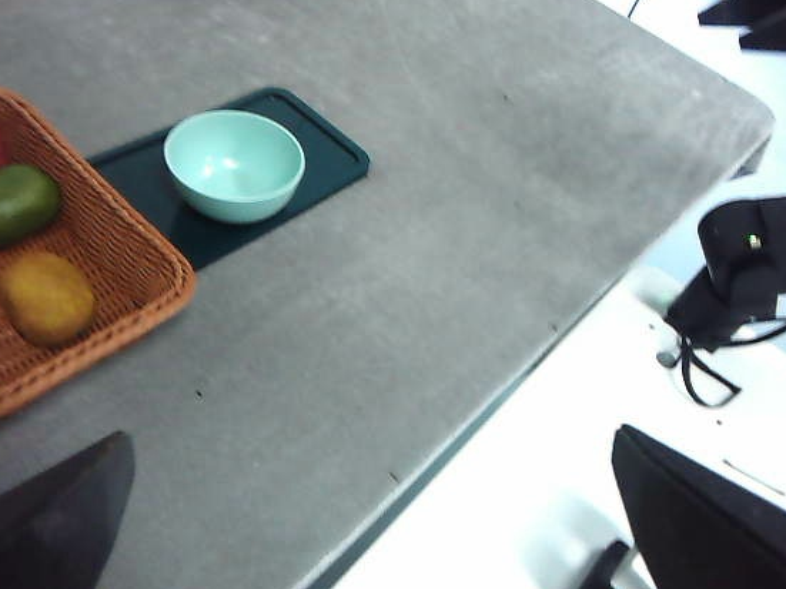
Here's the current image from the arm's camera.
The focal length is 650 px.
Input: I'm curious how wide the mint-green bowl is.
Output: 12.2 centimeters
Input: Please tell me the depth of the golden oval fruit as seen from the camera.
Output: 44.9 centimeters
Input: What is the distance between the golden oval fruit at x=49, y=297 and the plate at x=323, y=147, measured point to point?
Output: 33.3 centimeters
